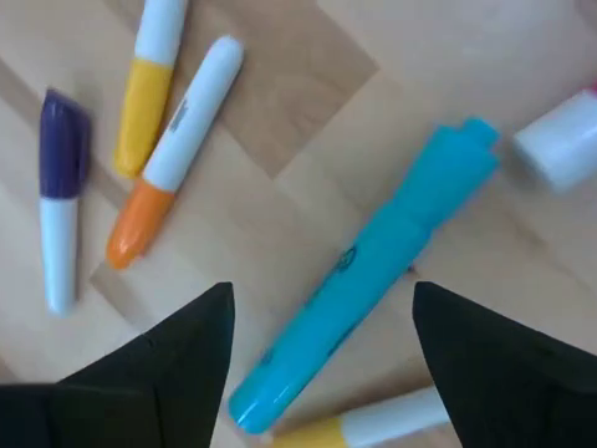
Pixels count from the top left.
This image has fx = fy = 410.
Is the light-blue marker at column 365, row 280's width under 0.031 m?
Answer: Yes.
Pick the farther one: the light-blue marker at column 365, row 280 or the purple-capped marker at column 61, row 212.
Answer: Farther: the purple-capped marker
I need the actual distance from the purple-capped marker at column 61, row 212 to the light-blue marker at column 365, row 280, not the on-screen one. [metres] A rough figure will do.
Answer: They're about 0.11 m apart.
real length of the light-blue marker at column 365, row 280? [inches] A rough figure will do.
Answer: I'd guess 5 in.
